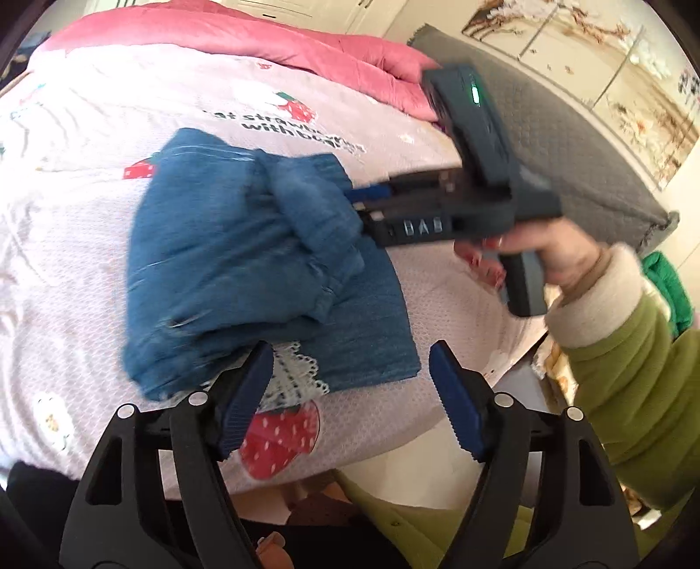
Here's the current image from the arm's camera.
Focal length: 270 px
nearer of pixel (451, 76) and pixel (534, 263) = Pixel (451, 76)
pixel (335, 340) depth estimate = 16.5 cm
pixel (133, 273) / pixel (485, 471) distance = 17.5 cm
depth margin pixel (419, 214) over pixel (476, 427) = 6.3 cm
pixel (133, 273) camera distance = 11.5 cm
range to pixel (485, 471) = 4.8 cm
